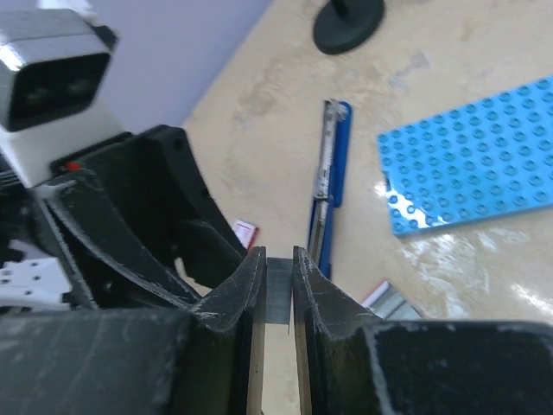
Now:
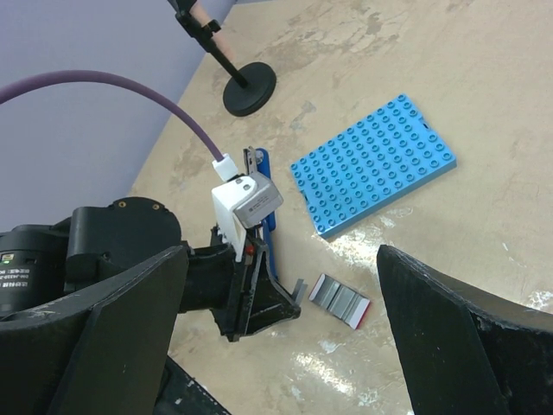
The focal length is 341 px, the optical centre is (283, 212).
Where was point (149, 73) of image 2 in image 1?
out of view
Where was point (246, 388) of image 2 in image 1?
[269, 371]
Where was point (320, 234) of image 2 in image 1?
[394, 233]
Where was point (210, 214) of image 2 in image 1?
[269, 169]
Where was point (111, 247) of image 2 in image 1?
moved
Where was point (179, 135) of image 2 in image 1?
[252, 62]
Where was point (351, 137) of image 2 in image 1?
[470, 117]
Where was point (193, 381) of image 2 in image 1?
hidden
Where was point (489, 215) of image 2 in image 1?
out of view
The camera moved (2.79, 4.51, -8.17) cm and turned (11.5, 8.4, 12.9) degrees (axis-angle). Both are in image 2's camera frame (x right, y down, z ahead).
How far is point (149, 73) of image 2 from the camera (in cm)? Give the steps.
Match in image 1: out of view, so can't triangulate
Estimated depth ≈ 72.8 cm
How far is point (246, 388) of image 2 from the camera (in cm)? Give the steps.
Match in image 1: (269, 371)
Lens distortion: small
With the camera's turn undone = (269, 371) rotated by (-11.5, -8.4, -12.9) degrees = (263, 471)
Parallax in y = 471 - 388 = 83 px
Pixels from centre = 471 - 212 = 259 px
Depth = (focal length * move down - pixels from centre * move ahead) / parallax = (341 * 4.51 - 259 * (-8.17)) / 83 = (1537.91 - (-2116.03)) / 83 = 3653.94 / 83 = 44.0 cm
